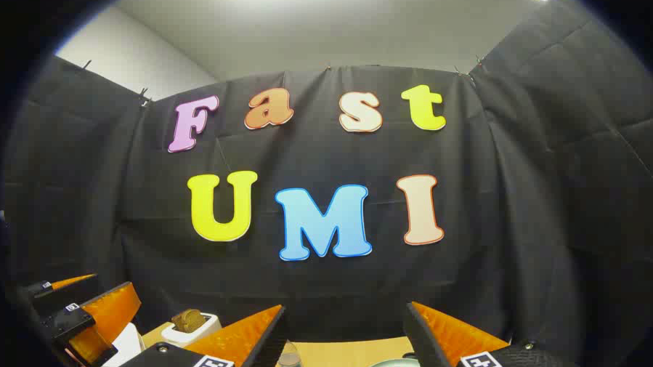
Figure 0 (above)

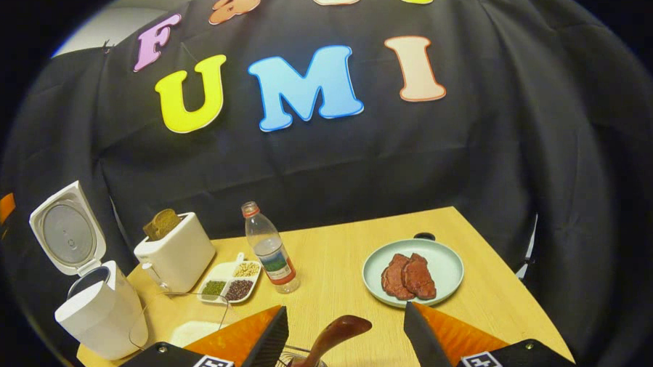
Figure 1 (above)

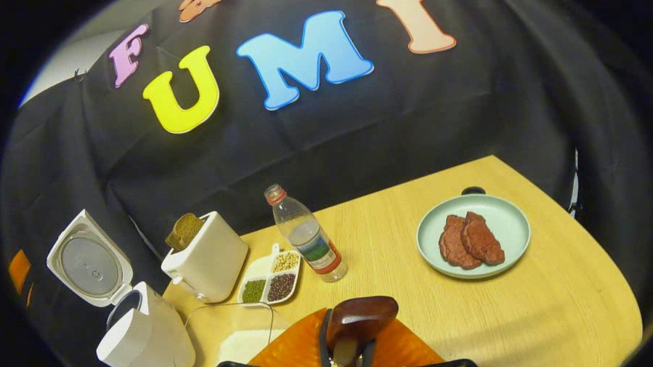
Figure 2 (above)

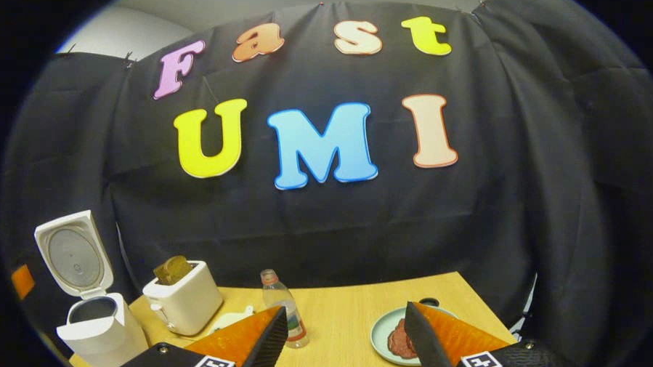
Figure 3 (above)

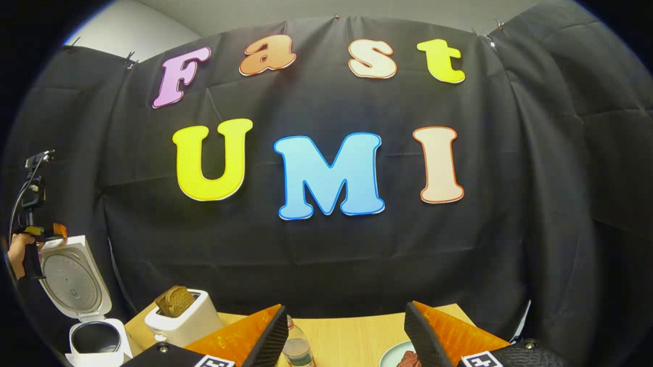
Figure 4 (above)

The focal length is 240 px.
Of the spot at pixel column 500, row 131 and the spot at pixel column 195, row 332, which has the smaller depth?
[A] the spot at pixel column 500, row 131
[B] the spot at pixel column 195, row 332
B
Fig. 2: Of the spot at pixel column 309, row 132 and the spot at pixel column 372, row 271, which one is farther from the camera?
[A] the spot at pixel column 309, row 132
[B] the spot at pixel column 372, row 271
A
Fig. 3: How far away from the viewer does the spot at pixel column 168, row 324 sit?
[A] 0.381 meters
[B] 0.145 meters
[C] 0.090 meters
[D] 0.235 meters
A
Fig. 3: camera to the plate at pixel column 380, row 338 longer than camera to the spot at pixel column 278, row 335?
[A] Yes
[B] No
A
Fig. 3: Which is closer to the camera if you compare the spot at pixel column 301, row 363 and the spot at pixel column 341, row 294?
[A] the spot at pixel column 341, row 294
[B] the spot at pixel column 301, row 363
B
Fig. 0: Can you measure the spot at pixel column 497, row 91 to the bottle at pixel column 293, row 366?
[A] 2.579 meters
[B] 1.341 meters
B
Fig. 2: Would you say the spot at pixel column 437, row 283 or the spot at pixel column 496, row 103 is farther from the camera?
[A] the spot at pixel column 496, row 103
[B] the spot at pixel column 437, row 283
A
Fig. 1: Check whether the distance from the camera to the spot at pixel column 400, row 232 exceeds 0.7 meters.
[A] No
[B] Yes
A
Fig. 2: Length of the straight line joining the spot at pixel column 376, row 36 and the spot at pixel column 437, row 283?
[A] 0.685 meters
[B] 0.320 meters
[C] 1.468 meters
A
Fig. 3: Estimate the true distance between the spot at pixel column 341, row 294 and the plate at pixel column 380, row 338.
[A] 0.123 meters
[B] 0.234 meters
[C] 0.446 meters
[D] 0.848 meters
B
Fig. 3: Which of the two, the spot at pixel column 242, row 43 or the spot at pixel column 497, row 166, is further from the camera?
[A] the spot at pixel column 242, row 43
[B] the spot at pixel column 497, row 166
A
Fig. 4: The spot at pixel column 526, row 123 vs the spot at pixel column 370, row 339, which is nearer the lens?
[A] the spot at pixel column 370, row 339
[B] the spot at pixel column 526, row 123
A
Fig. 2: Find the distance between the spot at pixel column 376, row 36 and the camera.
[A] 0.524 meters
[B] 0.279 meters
A
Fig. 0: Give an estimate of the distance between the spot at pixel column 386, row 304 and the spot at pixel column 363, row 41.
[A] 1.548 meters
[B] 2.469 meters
B
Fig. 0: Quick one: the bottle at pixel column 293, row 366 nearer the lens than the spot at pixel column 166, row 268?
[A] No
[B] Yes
B
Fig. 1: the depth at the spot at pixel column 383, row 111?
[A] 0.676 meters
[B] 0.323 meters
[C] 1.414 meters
A
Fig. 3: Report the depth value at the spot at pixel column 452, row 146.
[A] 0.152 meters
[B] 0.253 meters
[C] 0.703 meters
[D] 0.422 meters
C
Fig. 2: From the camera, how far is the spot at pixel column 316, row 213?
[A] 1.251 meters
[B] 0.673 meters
B
